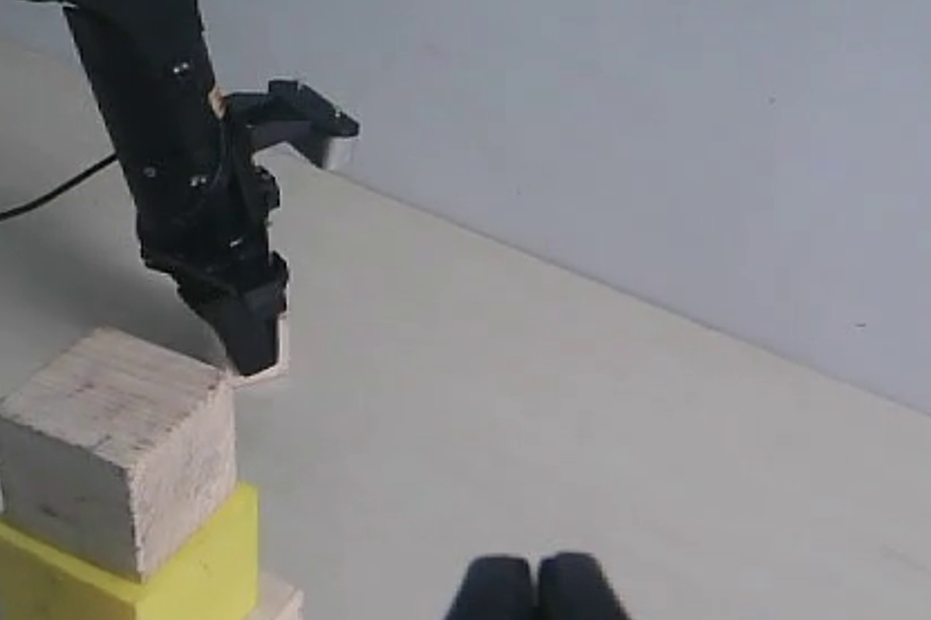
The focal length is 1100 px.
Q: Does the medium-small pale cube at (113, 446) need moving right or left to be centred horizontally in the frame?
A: right
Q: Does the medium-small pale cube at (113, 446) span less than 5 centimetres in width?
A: Nope
